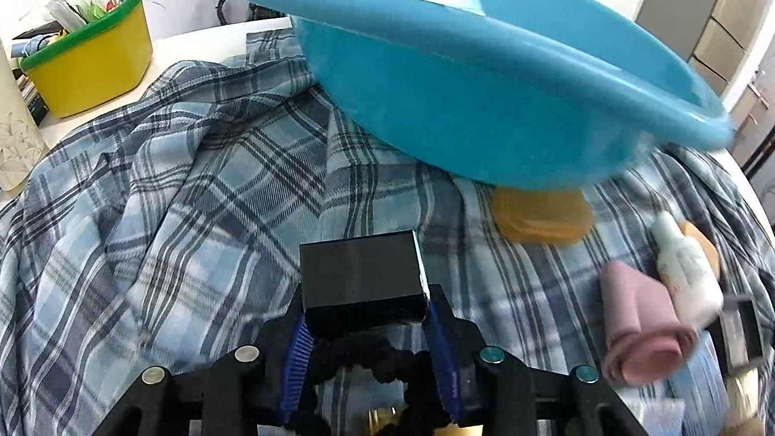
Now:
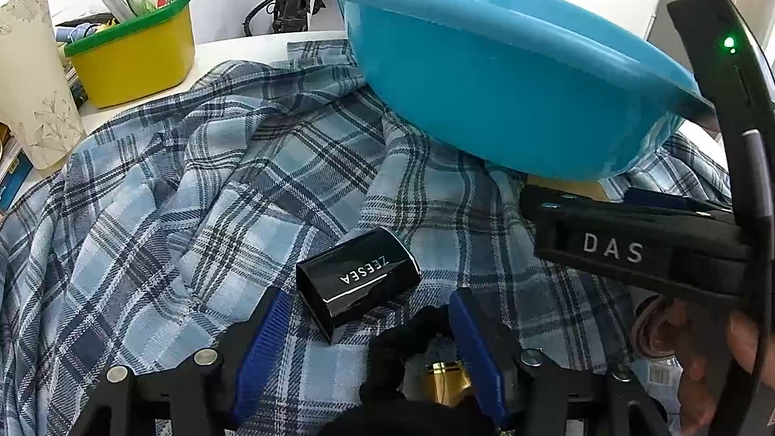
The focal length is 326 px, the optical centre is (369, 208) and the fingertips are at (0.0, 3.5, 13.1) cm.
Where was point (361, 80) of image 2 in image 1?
[314, 77]
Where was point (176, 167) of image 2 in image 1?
[124, 189]
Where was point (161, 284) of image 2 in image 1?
[112, 319]
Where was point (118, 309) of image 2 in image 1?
[76, 345]
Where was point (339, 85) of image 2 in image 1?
[290, 84]
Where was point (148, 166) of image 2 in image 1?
[95, 192]
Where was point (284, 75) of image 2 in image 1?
[234, 76]
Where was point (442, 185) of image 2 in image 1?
[394, 200]
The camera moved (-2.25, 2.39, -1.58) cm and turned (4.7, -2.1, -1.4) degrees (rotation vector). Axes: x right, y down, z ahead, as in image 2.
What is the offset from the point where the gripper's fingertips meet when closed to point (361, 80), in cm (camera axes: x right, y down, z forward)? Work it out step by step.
In image 1: (314, 77)
Lens distortion: too large to triangulate
Estimated depth ≈ 25.7 cm
Right of the camera ≈ -0.6 cm
Down from the camera ≈ -10.7 cm
From the fingertips = (right, down, depth) - fingertips = (-0.6, -10.7, 25.7) - (0.0, 3.5, 13.1) = (-0.6, -14.2, 12.6) cm
Between the fingers? no
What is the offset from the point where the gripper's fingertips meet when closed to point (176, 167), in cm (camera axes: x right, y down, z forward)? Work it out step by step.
In image 1: (124, 189)
Lens distortion: large, but it has little effect on this depth
With the camera's turn undone = (124, 189) rotated by (-4.7, 2.1, 1.4) degrees = (143, 210)
Disparity in y = 210 - 167 = 43 px
Pixels from centre = 210 - 208 = 2 px
Depth = (focal length * move down - pixels from centre * move ahead) / disparity = (326 * 2.39 - 2 * (-1.58)) / 43 = (779.14 - (-3.16)) / 43 = 782.3 / 43 = 18.2 cm
Right of the camera ≈ -12.4 cm
Down from the camera ≈ -2.6 cm
From the fingertips = (right, down, depth) - fingertips = (-12.4, -2.6, 18.2) - (0.0, 3.5, 13.1) = (-12.4, -6.1, 5.1) cm
Between the fingers? no
